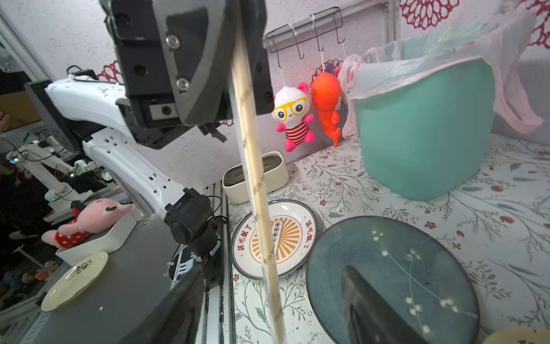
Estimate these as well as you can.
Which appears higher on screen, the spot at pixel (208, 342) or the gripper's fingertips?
the gripper's fingertips
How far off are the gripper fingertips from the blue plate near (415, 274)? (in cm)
30.4 centimetres
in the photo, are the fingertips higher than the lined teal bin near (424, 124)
no
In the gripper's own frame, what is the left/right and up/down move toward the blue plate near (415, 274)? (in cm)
21.2 centimetres to the right; 17.3 centimetres down
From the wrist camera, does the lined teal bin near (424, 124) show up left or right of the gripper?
right
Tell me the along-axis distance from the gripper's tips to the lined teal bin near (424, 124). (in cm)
24.3 centimetres
